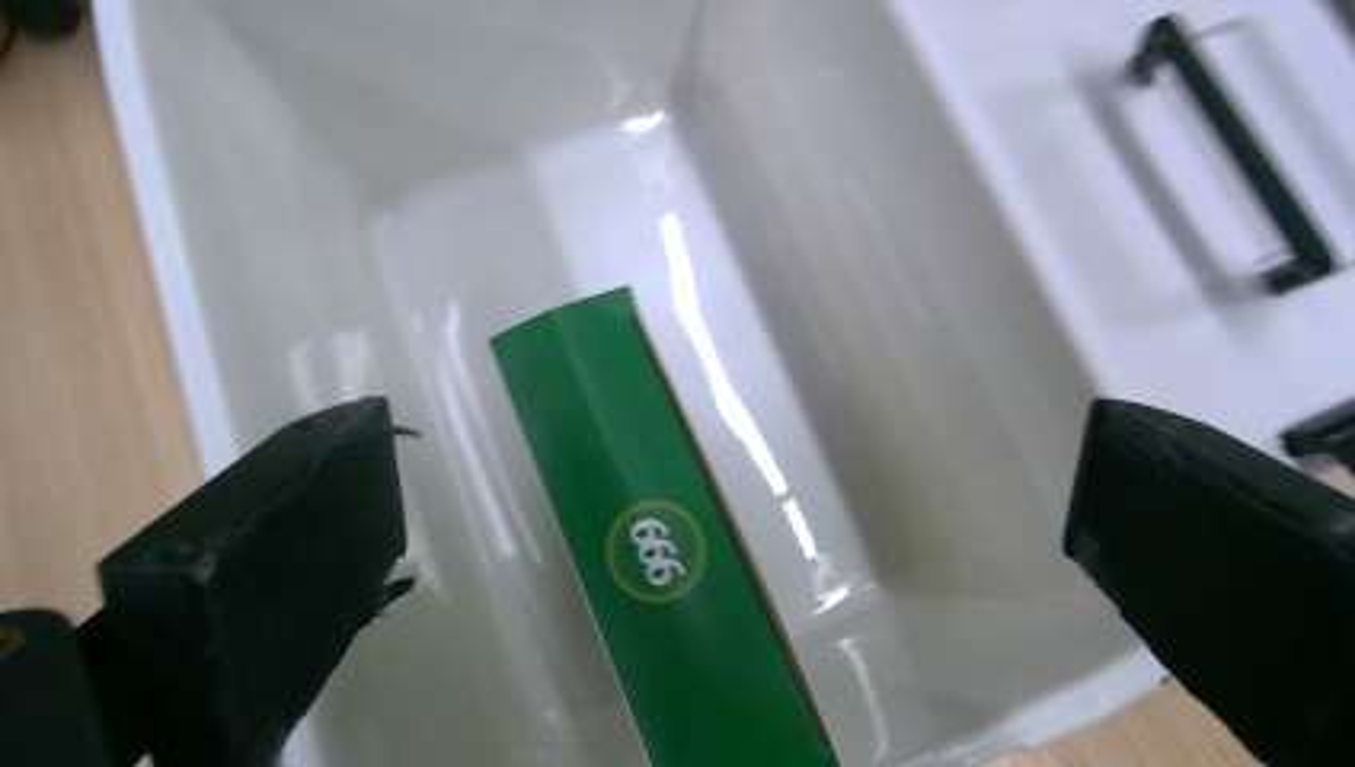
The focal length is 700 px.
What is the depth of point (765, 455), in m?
0.264
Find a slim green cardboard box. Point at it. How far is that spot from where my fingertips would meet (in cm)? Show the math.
Where the fingertips would meet: at (731, 423), depth ≈ 11.2 cm
Slim green cardboard box: at (717, 698), depth ≈ 11.6 cm
Ahead = object depth − fingertip depth = 11.6 − 11.2 = 0.4 cm
Right of the fingertips ≈ -0.2 cm
Down from the fingertips ≈ 4.6 cm
Straight-line distance = √(ahead² + right² + down²) = √(0.4² + (-0.2)² + 4.6²) = 4.6 cm
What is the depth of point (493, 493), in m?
0.259
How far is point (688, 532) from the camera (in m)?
0.121
